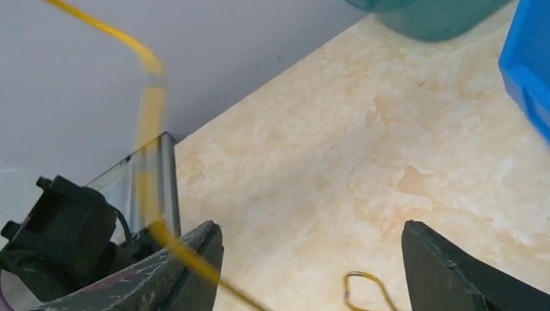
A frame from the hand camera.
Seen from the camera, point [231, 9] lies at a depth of 64.3 centimetres.
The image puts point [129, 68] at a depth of 66.1 centimetres.
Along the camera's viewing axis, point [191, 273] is 11.5 centimetres out.
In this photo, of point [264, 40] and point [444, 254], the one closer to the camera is point [444, 254].
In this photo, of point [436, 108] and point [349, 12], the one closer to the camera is point [436, 108].
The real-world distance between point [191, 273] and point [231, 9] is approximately 58.0 centimetres.
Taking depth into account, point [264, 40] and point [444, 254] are 60.7 centimetres apart.
